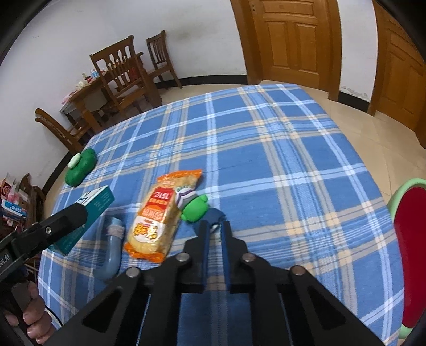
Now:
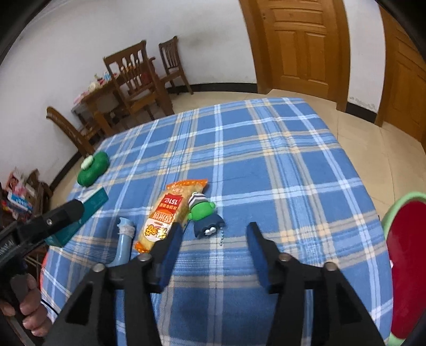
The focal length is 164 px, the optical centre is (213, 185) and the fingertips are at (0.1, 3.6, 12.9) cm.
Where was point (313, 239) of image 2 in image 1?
[322, 231]
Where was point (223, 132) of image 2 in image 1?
[215, 119]
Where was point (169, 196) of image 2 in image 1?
[160, 190]
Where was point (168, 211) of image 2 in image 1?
[159, 207]
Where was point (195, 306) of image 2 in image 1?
[194, 311]
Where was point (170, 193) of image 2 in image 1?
[160, 187]
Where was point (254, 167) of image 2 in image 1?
[251, 154]
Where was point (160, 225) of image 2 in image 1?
[150, 223]
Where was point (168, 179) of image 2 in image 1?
[158, 172]
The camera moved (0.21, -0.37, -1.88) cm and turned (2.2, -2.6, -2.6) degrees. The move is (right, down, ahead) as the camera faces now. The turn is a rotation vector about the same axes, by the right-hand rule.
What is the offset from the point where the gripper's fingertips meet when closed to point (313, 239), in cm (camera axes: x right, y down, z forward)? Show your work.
In image 1: (322, 231)
Lens distortion: too large to triangulate
Estimated depth: about 12.3 cm
Right of the camera: about 9.1 cm
Down from the camera: about 5.0 cm
Offset = (right, down, depth) - fingertips = (9.1, 5.0, 12.3) - (0.1, 3.6, 12.9) = (9.0, 1.4, -0.6) cm
Between the fingers? no
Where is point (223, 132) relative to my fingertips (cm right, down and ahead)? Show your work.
In image 1: (215, 119)
Lens distortion: small
With the camera's turn undone = (215, 119) rotated by (-2.2, 2.6, 2.6) degrees = (225, 126)
Disparity in y = 126 - 132 = -6 px, too small to triangulate
Estimated depth: about 26.1 cm
Right of the camera: about 1.6 cm
Down from the camera: about -8.8 cm
Offset = (right, down, depth) - fingertips = (1.6, -8.8, 26.1) - (0.1, 3.6, 12.9) = (1.5, -12.4, 13.2) cm
Between the fingers? no
